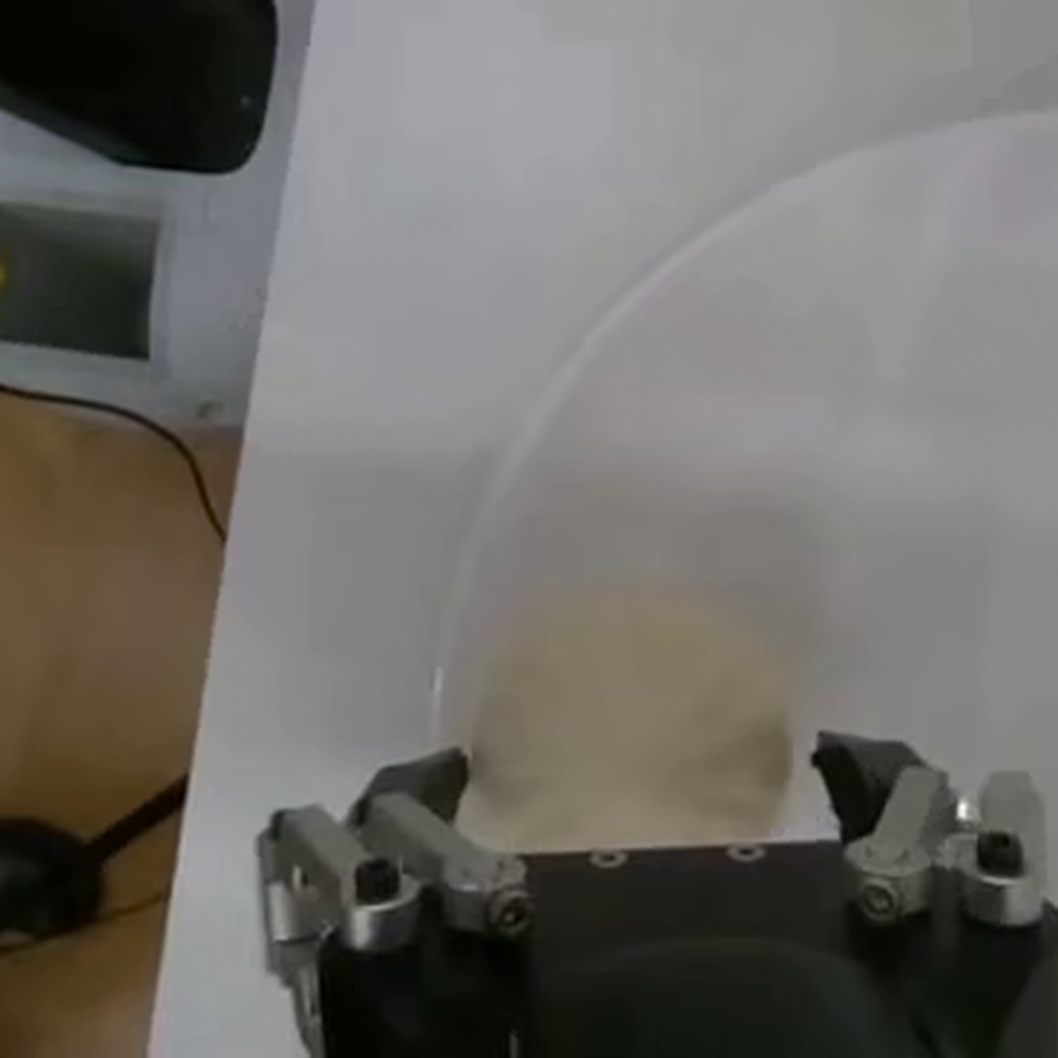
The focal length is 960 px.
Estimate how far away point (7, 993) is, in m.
1.063
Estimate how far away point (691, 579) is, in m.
0.252
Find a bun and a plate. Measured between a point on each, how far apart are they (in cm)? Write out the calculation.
Bun: pixel (631, 714), depth ≈ 24.3 cm
Plate: pixel (1047, 432), depth ≈ 24.4 cm
Gap in the image plane ≈ 12.9 cm
Depth gap = 24.4 − 24.3 = 0.1 cm
Straight-line distance = √(gap in the image plane² + depth gap²) = √(12.9² + 0.1²) = 12.9 cm
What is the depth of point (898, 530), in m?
0.251
